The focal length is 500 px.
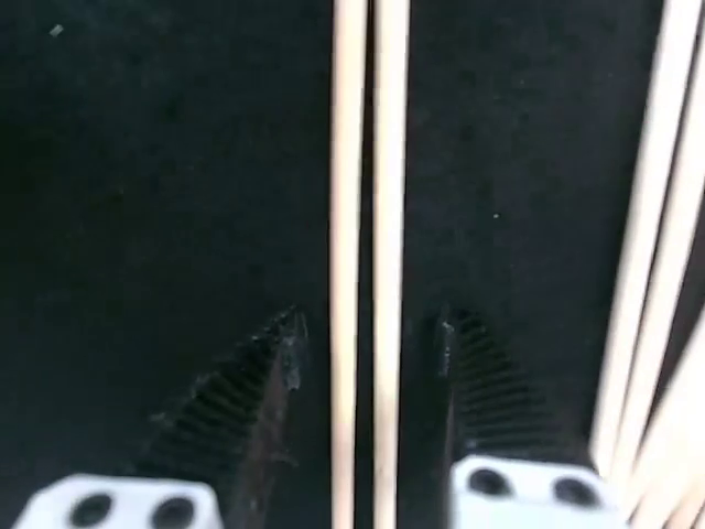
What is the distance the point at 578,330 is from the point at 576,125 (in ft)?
0.159

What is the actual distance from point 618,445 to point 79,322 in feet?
0.458

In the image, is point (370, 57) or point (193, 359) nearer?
point (370, 57)

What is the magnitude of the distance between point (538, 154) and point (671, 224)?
0.111 feet

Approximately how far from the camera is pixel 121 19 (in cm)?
9.7

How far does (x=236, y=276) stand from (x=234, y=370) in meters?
0.023

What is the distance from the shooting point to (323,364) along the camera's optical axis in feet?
0.408

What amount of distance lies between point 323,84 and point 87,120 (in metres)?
0.049

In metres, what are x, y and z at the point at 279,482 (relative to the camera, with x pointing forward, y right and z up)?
(0.138, -0.018, -0.062)

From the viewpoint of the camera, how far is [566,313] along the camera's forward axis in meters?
0.119

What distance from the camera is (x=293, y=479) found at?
5.40 inches

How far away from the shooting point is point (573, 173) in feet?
0.352

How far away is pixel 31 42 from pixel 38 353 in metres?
0.072

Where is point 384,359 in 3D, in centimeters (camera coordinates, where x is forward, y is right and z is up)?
(12.2, 0.9, -2.5)

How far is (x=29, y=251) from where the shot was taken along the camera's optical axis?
114 mm

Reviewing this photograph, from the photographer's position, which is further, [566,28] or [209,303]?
[209,303]

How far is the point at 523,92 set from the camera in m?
0.102

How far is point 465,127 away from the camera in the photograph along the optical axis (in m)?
0.104

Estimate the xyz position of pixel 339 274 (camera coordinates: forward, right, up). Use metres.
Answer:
(0.114, -0.001, -0.004)

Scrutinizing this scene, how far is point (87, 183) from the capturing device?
10.8 cm
